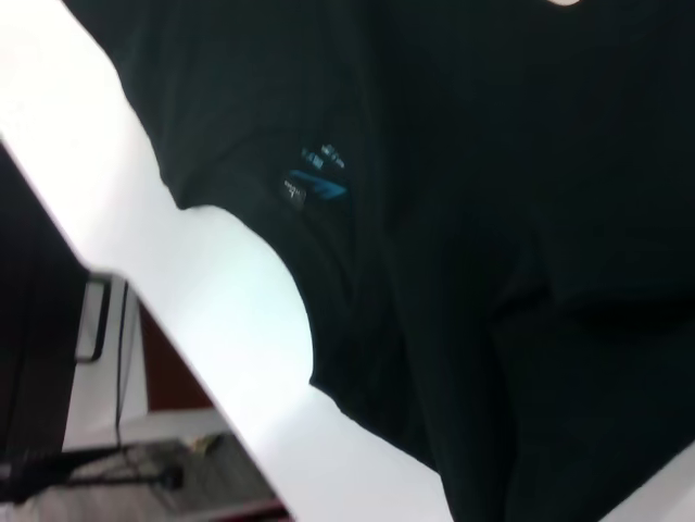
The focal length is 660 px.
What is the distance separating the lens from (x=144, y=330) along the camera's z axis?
2.513 feet

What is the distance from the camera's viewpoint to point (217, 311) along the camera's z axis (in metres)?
0.360

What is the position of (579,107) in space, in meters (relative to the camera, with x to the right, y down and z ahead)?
(0.086, -0.060, 0.255)

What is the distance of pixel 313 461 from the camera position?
306 millimetres

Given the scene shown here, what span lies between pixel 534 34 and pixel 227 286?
19.8cm

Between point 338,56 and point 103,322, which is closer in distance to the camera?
point 338,56

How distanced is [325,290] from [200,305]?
9.2 cm

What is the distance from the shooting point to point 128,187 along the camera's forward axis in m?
0.431

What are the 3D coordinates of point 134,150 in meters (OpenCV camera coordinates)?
(-0.144, -0.073, 0.434)

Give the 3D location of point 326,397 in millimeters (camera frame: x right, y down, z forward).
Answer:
(-13, 63, 306)

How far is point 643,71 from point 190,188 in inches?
9.84

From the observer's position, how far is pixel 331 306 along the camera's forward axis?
31.0 centimetres

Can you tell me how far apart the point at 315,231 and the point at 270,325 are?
0.176 ft

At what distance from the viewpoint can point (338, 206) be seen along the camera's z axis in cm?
32.1

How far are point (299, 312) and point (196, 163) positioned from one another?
12.2 cm

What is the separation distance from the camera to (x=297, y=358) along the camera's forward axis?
0.320m

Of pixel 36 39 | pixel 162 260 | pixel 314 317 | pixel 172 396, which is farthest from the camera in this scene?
pixel 172 396

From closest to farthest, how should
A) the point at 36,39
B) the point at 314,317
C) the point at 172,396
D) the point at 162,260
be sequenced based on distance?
1. the point at 314,317
2. the point at 162,260
3. the point at 36,39
4. the point at 172,396

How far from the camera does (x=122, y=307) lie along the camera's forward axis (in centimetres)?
78.1

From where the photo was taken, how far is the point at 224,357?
35.1 cm

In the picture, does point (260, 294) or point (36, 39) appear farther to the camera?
point (36, 39)

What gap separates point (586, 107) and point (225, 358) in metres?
0.215
